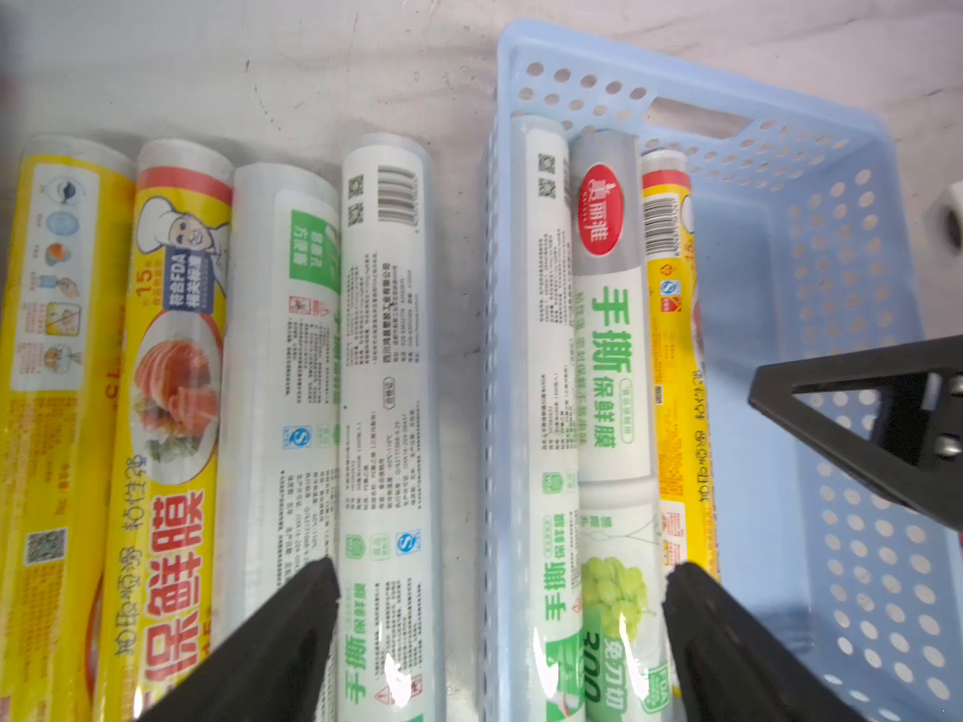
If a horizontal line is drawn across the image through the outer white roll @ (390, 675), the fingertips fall above it.
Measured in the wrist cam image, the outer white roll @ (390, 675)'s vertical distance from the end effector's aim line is 10.0 centimetres down.
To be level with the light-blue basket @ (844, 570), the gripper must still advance 11.1 centimetres.
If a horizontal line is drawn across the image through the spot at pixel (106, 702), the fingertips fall above it.
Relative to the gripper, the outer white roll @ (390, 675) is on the left.
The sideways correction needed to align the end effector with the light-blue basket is 21.6 centimetres right.
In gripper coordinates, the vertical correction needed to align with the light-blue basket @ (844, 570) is 14.5 centimetres down.
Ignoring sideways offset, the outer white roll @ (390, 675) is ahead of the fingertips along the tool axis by 3.2 centimetres.
